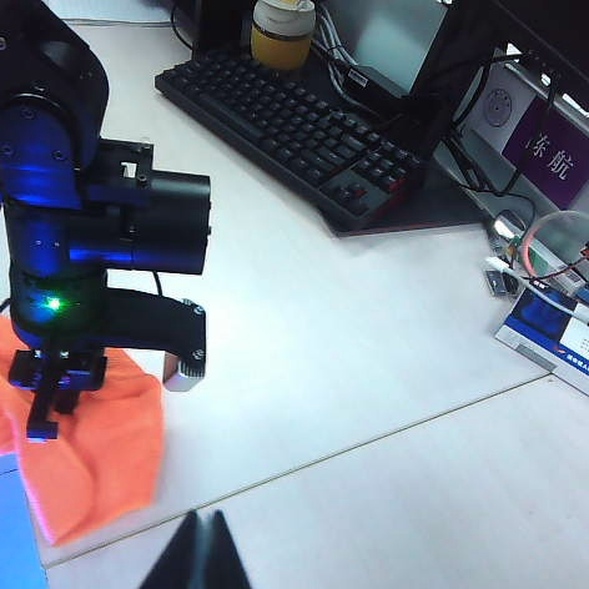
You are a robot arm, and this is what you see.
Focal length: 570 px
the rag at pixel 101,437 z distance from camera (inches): 16
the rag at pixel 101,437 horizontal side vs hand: left
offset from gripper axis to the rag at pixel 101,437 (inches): 4 to the left and 9 down
